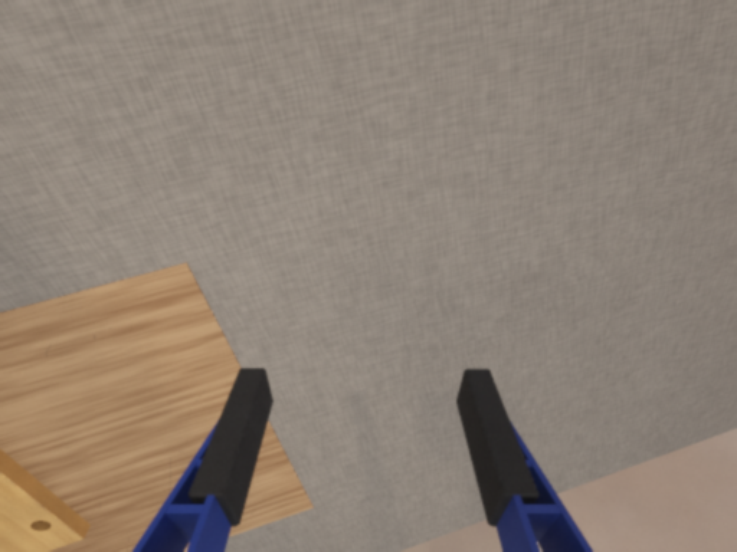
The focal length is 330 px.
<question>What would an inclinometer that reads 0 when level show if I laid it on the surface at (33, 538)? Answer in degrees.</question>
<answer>1</answer>
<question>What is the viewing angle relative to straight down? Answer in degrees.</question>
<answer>27</answer>
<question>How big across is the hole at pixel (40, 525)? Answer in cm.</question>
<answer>1.1</answer>
